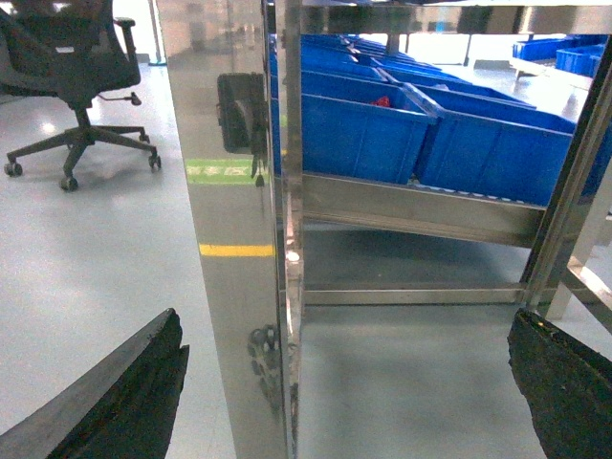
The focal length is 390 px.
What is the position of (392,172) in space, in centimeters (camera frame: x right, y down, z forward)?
(17.8, -14.6, 87.3)

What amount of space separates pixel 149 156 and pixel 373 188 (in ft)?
4.937

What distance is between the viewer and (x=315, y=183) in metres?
0.832

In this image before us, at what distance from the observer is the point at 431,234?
2.970 feet

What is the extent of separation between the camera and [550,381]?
83 mm

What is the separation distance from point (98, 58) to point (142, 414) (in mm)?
1835

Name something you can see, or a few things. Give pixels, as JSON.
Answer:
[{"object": "steel post", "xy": [243, 239]}]

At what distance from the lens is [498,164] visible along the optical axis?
87.9 centimetres

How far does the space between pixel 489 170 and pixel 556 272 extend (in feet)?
0.878

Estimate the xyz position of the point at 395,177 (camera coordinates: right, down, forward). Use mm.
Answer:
(185, -136, 879)

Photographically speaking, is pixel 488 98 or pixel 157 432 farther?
pixel 488 98

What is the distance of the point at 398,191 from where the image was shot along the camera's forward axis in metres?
0.842

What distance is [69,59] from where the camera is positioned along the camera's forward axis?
4.631 feet

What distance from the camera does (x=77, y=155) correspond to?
5.366 ft

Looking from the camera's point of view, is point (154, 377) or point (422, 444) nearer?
point (154, 377)

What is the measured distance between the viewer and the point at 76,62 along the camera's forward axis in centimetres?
143.1

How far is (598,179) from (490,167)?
212 mm
